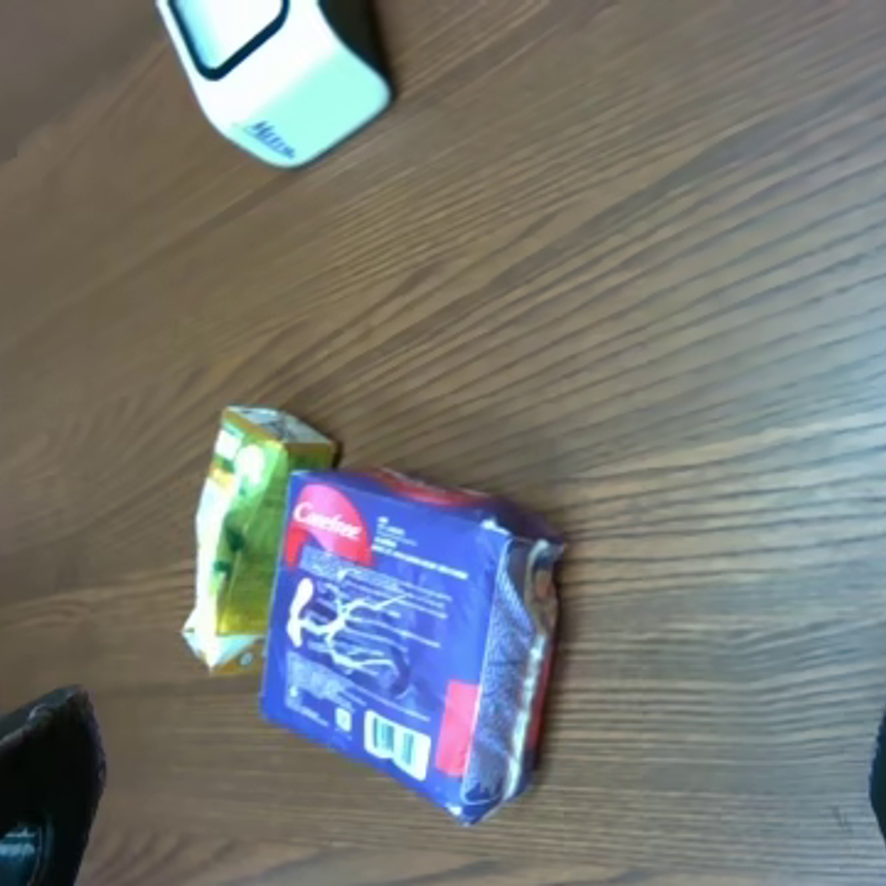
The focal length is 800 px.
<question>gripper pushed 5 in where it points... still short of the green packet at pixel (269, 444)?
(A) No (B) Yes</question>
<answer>(B) Yes</answer>
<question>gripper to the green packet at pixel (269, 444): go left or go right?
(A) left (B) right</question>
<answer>(A) left</answer>
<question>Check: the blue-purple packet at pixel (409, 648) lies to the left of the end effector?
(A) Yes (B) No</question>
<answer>(A) Yes</answer>
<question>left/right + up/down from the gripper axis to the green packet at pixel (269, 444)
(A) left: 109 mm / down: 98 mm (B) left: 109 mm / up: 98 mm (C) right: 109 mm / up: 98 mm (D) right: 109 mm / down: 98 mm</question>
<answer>(A) left: 109 mm / down: 98 mm</answer>
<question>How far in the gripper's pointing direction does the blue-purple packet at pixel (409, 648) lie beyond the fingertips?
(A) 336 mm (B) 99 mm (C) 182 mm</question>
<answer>(C) 182 mm</answer>
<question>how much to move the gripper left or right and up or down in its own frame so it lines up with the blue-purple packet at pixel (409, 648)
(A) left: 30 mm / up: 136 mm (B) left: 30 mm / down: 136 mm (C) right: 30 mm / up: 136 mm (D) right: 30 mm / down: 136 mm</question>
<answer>(B) left: 30 mm / down: 136 mm</answer>
